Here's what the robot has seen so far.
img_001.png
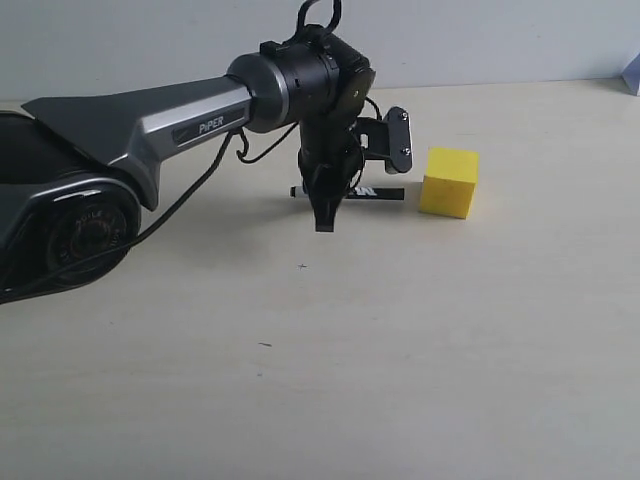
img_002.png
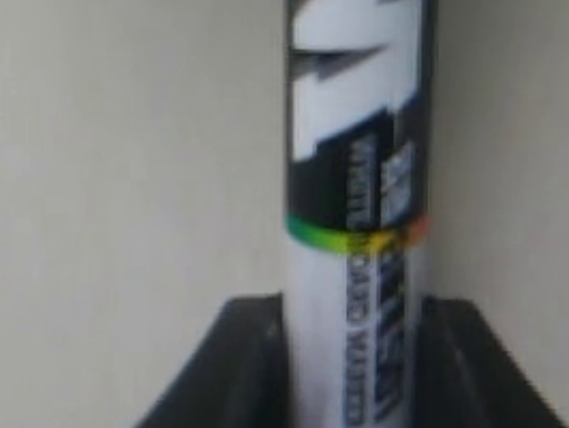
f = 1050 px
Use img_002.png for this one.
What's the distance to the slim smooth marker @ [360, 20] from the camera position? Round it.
Its depth is about 9 centimeters.

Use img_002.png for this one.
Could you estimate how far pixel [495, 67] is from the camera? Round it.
It's 12 centimeters away.

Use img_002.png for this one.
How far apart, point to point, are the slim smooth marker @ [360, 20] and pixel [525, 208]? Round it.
roughly 5 centimeters

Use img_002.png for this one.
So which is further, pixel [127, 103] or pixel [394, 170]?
I think pixel [127, 103].

